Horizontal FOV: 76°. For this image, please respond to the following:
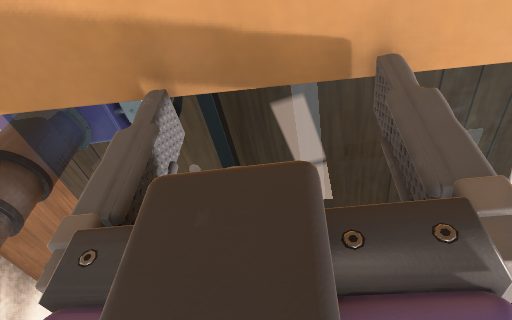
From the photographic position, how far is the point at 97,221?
0.099 meters

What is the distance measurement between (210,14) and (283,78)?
0.044 meters

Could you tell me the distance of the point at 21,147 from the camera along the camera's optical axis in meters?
0.715

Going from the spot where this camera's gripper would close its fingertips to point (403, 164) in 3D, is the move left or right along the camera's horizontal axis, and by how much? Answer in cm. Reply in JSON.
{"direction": "right", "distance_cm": 4.6}

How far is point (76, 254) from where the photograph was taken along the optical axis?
3.09 inches

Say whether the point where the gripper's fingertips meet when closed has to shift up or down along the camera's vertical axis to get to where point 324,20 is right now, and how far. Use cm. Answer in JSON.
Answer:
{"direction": "up", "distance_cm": 3.0}

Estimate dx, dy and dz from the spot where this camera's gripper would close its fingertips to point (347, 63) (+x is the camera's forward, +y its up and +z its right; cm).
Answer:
(-0.3, 1.6, 3.6)

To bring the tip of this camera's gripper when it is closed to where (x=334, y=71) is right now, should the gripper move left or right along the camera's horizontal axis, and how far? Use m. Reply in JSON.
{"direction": "right", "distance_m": 0.030}

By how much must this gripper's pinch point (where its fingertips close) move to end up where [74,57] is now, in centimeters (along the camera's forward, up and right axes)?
(0.0, 2.0, -9.4)

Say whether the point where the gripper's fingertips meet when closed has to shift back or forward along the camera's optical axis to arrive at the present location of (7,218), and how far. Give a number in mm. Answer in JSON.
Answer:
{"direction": "forward", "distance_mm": 500}

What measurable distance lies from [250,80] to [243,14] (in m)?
0.032

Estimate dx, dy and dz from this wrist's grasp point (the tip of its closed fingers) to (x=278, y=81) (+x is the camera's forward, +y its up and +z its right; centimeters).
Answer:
(0.5, 0.9, 0.4)

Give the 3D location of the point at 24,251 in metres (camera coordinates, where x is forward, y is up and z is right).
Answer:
(2.111, -0.593, -1.500)

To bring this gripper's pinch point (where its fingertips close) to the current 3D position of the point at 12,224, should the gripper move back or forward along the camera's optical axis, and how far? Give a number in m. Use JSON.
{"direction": "forward", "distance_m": 0.515}

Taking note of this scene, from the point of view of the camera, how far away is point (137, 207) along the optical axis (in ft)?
0.384

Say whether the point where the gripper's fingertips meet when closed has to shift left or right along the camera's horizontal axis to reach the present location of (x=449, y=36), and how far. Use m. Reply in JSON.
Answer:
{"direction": "right", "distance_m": 0.077}

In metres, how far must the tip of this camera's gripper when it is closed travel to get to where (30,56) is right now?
0.117

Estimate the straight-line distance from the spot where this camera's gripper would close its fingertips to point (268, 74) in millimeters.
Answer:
12

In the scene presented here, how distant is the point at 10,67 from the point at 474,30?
0.216 metres

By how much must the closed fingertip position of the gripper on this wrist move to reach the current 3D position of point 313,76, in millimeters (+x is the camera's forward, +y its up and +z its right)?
(2, 11, 21)
